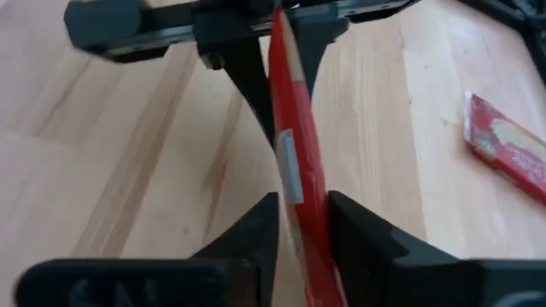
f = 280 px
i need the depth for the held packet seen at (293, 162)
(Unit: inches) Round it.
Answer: The held packet seen at (293, 162) sits about 4 in away.
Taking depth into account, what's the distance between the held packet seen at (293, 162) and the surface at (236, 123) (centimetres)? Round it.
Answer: Looks like 14 cm.
